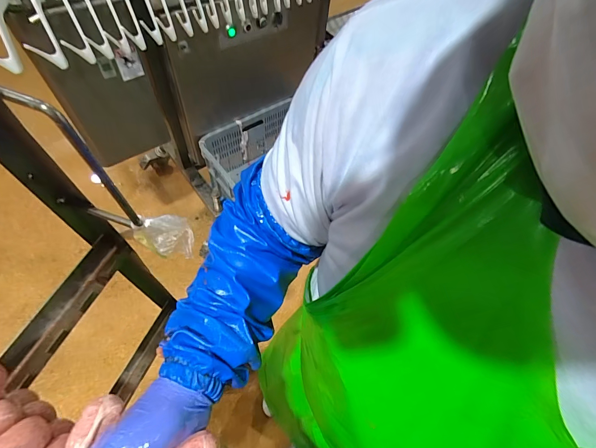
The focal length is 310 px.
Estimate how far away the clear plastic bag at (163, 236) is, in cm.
41.4
